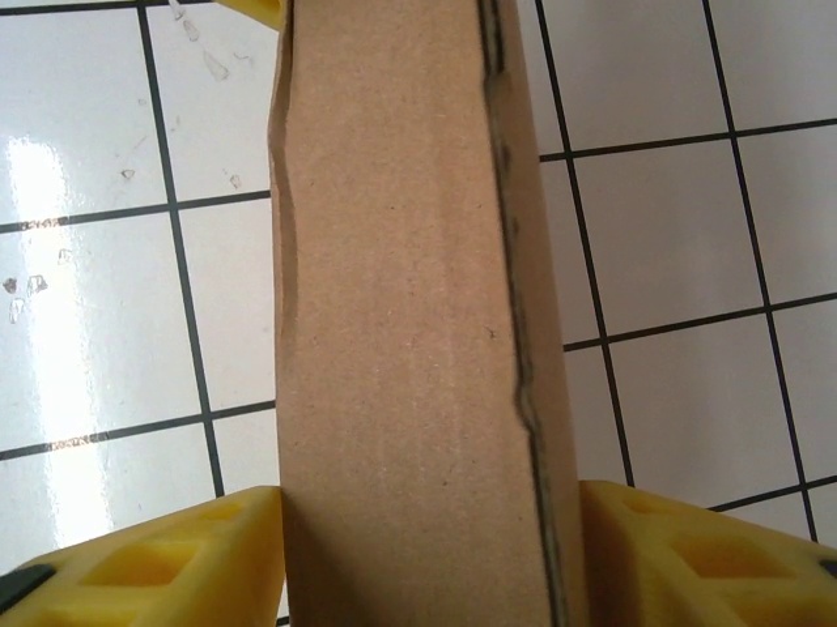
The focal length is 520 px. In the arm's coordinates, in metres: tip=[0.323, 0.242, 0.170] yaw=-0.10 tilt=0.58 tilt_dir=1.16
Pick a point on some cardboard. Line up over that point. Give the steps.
Cardboard: pixel (432, 489)
Going straight down, the gripper lands at: (429, 509)
Gap right in the picture ≈ -0.003 m
Gap up in the picture ≈ 0.007 m
Picture right, in the arm's axes = (cos(yaw), sin(yaw)) = (cos(-0.10), sin(-0.10)) = (0.995, -0.100)
Picture up, in the arm's axes = (-sin(yaw), cos(yaw)) = (0.100, 0.995)
Move = gap right * picture right + gap up * picture up = -0.003 * (0.995, -0.100) + 0.007 * (0.100, 0.995) = (-0.002, 0.007) m
Target = tip + move = (0.323, 0.242) + (-0.002, 0.007) = (0.321, 0.249) m
Length of the move = sqrt((-0.002)^2 + 0.007^2) = 0.007 m
Already lined up (within 0.02 m)? 0.007 < 0.02, so yes
